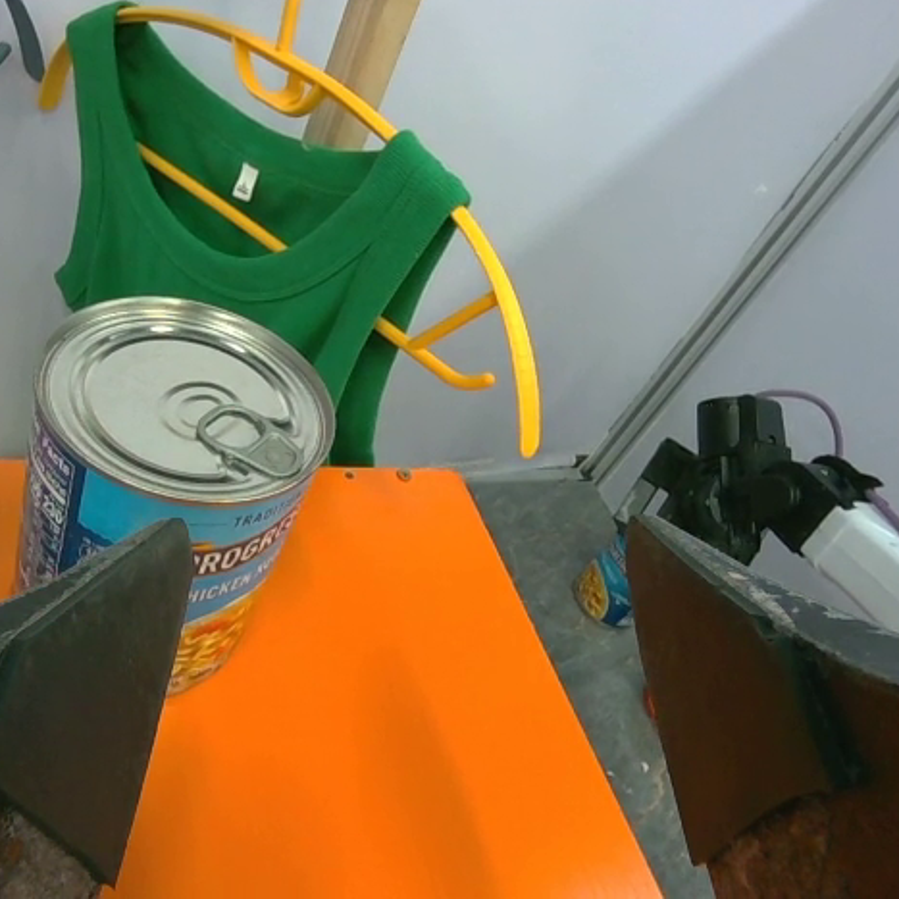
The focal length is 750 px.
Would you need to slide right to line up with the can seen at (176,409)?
no
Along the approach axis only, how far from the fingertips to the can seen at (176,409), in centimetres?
6.2 cm forward.
